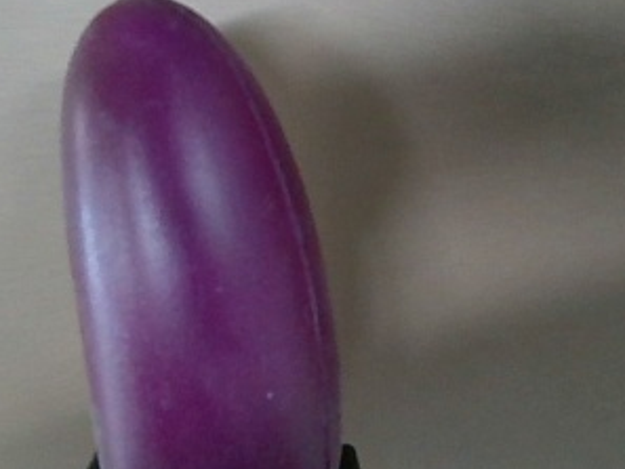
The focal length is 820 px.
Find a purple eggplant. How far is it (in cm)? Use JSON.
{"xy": [192, 236], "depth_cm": 10.3}
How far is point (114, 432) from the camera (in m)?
0.11
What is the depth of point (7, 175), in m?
0.17
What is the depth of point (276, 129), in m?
0.12
